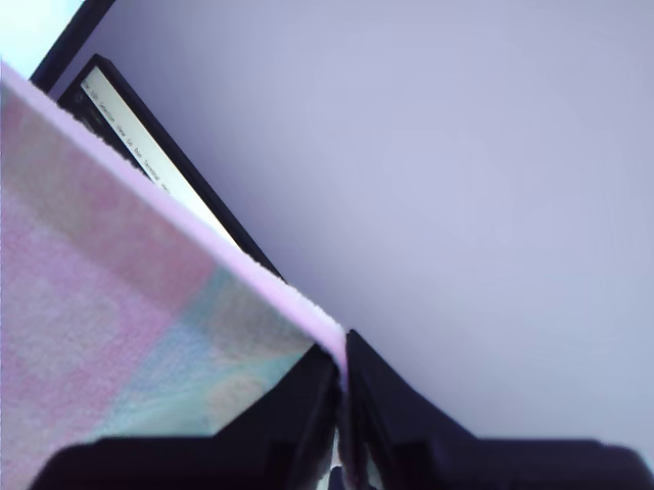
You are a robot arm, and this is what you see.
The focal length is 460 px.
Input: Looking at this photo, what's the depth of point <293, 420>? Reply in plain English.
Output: Along the camera's viewing axis, point <293, 420> is 8.3 cm out.
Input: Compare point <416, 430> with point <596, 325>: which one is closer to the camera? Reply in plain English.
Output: Comparing how far point <416, 430> and point <596, 325> are from the camera, the nearer is point <416, 430>.
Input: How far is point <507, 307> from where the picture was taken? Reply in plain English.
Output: Measured from the camera, point <507, 307> is 32.1 cm away.
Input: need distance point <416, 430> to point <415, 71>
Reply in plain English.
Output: The distance of point <416, 430> from point <415, 71> is about 29.5 cm.
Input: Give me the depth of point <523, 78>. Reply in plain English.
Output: The camera depth at point <523, 78> is 31.2 cm.
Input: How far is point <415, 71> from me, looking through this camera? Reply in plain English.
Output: From where the picture was taken, point <415, 71> is about 32.7 cm away.
